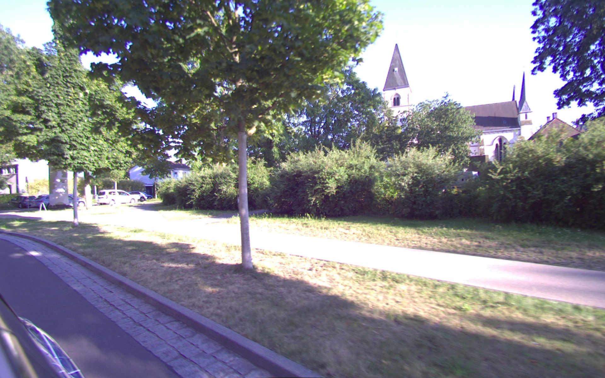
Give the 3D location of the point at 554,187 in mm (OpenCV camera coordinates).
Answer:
(5794, -5, 7103)

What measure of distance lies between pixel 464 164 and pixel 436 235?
2674mm

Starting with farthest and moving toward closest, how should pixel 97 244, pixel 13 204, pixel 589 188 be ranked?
pixel 13 204, pixel 97 244, pixel 589 188

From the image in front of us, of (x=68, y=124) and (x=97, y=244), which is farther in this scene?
(x=68, y=124)

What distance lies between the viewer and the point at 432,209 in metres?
9.11

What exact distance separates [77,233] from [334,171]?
979cm

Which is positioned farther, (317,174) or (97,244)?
(317,174)

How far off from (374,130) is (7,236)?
44.4 m

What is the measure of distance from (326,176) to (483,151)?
7402cm

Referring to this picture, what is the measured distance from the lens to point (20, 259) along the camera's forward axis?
755cm

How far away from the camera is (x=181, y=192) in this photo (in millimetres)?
19950

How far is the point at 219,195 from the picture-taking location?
17269mm

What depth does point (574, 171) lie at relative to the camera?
7.19 m

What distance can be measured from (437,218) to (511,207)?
7.89 ft

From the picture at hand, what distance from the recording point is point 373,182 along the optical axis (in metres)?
10.9

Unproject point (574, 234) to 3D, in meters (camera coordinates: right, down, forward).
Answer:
(5.70, 0.93, 6.48)

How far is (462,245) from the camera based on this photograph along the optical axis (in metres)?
6.76

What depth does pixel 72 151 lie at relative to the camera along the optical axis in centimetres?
1263

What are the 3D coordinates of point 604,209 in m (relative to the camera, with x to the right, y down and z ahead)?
(7.39, 0.49, 7.56)

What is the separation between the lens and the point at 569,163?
7089 mm

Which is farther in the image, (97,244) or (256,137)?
(97,244)

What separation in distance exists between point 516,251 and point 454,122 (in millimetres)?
37793

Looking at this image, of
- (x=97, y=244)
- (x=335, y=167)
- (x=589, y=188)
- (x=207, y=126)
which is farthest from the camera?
(x=335, y=167)
